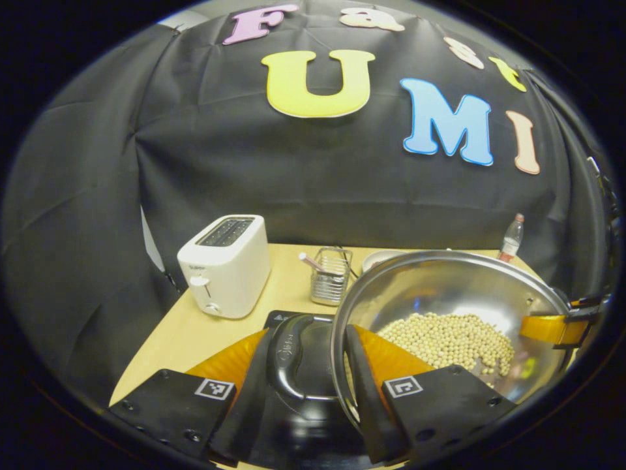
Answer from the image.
Q: Is point x=475, y=232 nearer the camera than point x=209, y=294, or is it the reverse?
A: Point x=209, y=294
Q: What's the depth to point x=318, y=259?
A: About 0.515m
Q: Distance of point x=229, y=248 from the lens?
A: About 0.374m
Q: How much more distant from the viewpoint is point x=296, y=169 than point x=224, y=243?
A: About 0.206m
Q: Please tell me the depth of point x=237, y=294 as seen from the camera.
A: About 0.385m
Q: distance point x=318, y=259 and point x=209, y=294
A: About 0.274m
